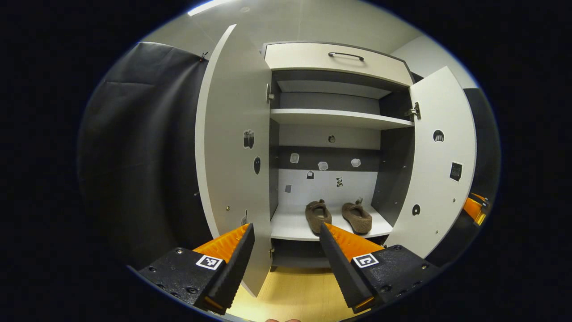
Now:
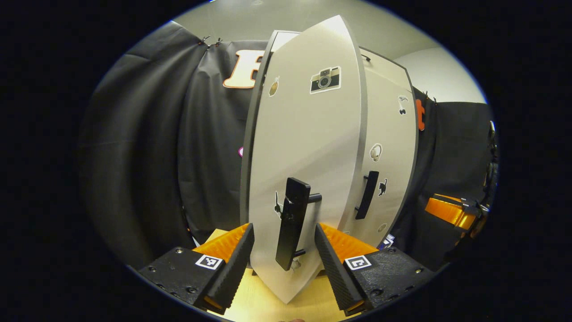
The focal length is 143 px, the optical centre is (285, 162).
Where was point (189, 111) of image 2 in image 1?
hidden
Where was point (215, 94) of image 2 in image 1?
hidden
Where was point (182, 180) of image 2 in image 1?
hidden
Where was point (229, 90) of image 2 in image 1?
hidden
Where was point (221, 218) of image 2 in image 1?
hidden
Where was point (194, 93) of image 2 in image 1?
hidden
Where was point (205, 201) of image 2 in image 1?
hidden
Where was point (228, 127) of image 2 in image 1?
hidden
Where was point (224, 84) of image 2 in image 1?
hidden
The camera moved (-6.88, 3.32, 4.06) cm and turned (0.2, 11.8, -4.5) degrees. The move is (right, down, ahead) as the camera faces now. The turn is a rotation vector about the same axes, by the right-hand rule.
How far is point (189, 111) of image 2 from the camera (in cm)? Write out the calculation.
Same point in image 1: hidden, so can't triangulate
Depth by eye ≈ 55.8 cm
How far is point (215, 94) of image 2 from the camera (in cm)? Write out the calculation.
Same point in image 1: hidden, so can't triangulate
Depth by eye ≈ 60.0 cm
